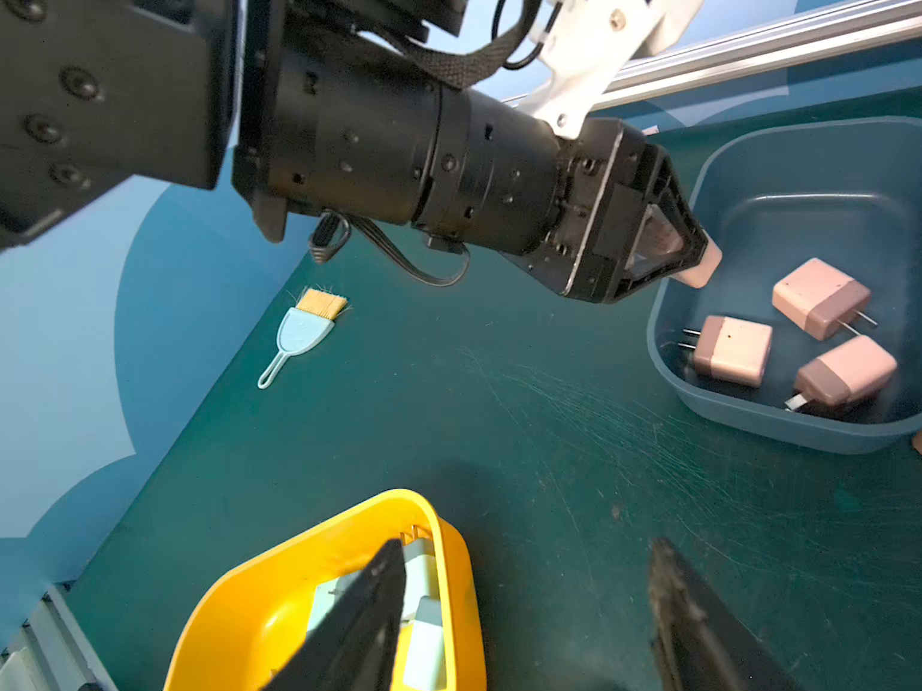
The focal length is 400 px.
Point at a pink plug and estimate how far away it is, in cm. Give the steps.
Position in the image: (731, 350)
Opposite edges: (717, 378), (731, 317)
Apparent span = √((731 - 717)² + (378 - 317)²) = 63 px
Physical span ≈ 4.8 cm
Distance = focal length · physical span / apparent span = 400 · 4.8 / 63 = 30.5 cm
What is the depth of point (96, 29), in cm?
9.2
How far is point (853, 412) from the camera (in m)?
0.267
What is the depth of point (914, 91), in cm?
38.4
